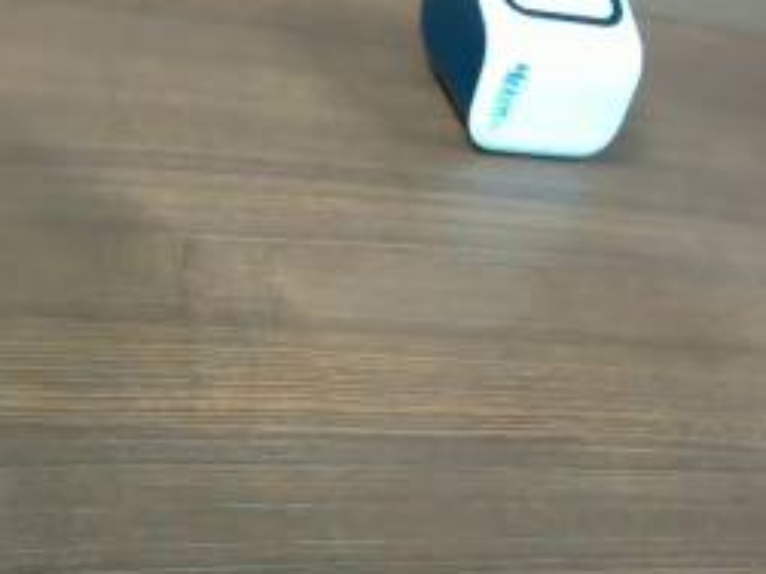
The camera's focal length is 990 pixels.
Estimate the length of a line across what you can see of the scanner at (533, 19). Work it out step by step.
Actual span ~ 11.2 cm
Opposite edges: (422, 19), (636, 19)
Apparent span = 636 - 422 = 214 px
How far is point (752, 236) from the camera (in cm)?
50.8
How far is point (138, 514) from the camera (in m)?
0.309
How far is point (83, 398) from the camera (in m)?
0.334
